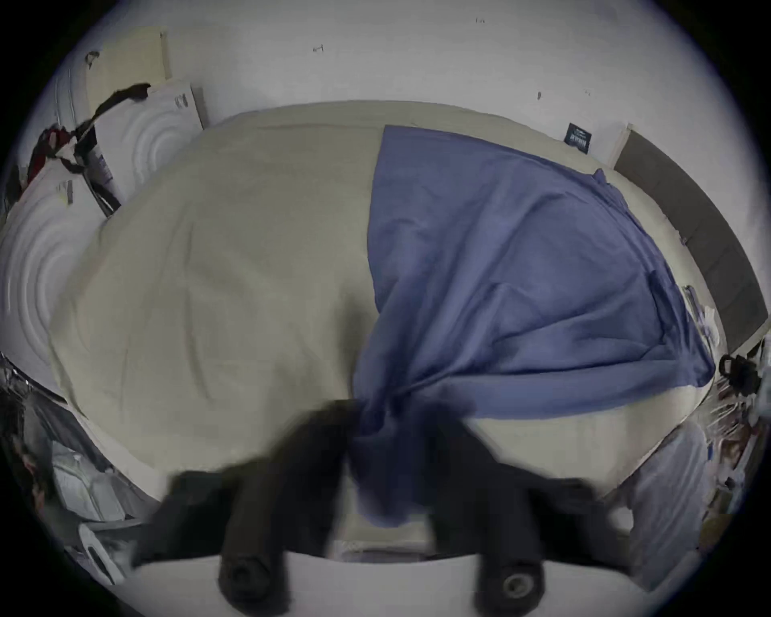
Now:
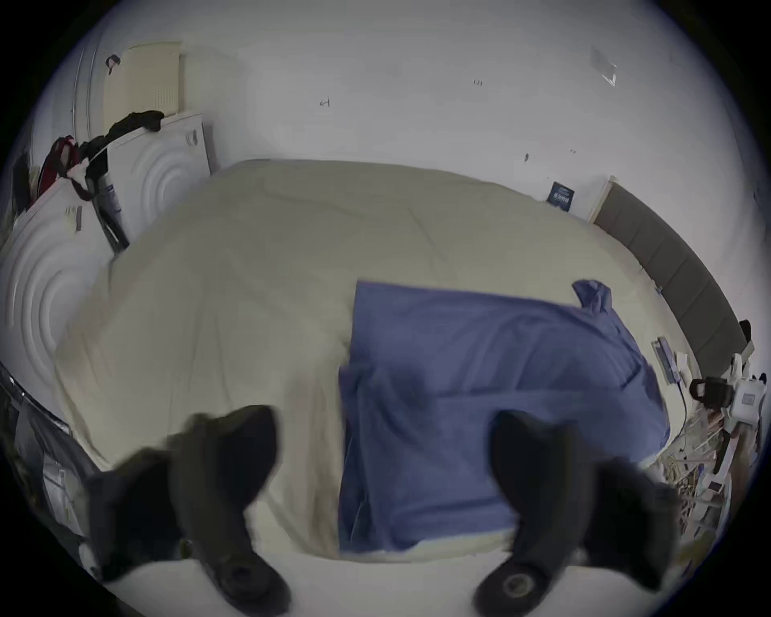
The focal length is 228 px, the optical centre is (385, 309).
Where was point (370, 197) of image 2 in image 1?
[369, 117]
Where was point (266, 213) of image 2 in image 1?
[255, 140]
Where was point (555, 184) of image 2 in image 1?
[571, 126]
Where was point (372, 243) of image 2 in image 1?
[370, 143]
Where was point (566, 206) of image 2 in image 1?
[584, 148]
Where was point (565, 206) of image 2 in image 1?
[583, 148]
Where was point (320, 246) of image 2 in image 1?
[310, 150]
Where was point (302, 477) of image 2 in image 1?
[252, 398]
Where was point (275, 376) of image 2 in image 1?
[238, 266]
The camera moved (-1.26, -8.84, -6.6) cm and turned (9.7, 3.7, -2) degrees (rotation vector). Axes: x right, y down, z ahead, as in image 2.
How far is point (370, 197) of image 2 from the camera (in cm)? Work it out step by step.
In image 1: (369, 117)
Lens distortion: too large to triangulate
Depth by eye ~ 54.0 cm
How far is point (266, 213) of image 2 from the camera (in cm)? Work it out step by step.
In image 1: (255, 140)
Lens distortion: too large to triangulate
Depth by eye ~ 44.8 cm
